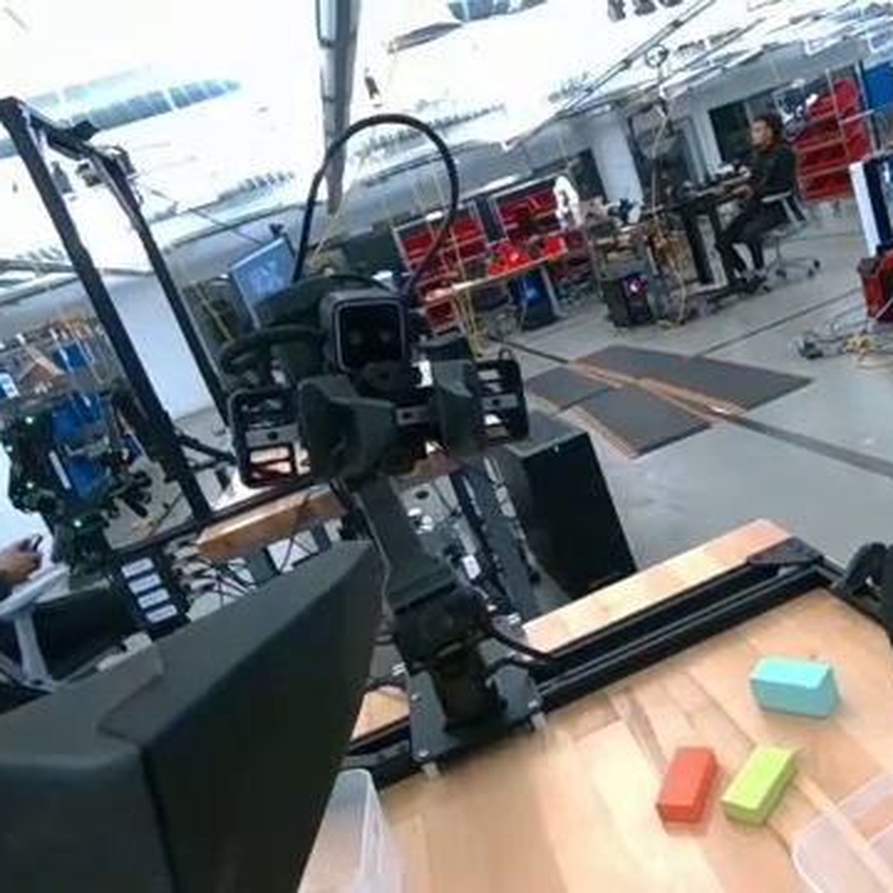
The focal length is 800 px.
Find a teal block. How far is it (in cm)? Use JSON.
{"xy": [792, 683], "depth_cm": 62.6}
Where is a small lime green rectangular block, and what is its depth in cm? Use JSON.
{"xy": [757, 785], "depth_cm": 55.8}
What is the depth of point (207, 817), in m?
0.06
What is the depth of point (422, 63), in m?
5.16
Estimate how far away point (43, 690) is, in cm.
65.2
